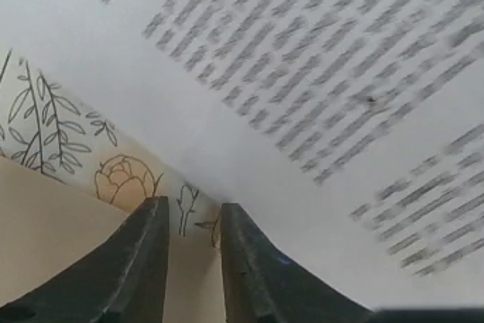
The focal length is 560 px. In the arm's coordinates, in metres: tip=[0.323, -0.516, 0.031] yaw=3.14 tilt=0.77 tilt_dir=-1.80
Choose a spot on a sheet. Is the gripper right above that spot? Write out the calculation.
Sheet: pixel (373, 17)
Where the gripper would land: (188, 208)
Gap right in the picture ≈ 0.033 m
Gap up in the picture ≈ 0.049 m
Picture right, in the arm's axes = (cos(yaw), sin(yaw)) = (cos(3.14), sin(3.14)) = (-1.000, 0.002)
Picture up, in the arm's axes = (-sin(yaw), cos(yaw)) = (-0.002, -1.000)
Move = gap right * picture right + gap up * picture up = 0.033 * (-1.000, 0.002) + 0.049 * (-0.002, -1.000) = (-0.033, -0.049) m
Goal = tip + move = (0.323, -0.516) + (-0.033, -0.049) = (0.290, -0.565) m
Distance to move = sqrt((-0.033)^2 + (-0.049)^2) = 0.059 m
Lined up (within 0.02 m)? 0.059 >= 0.02, so no
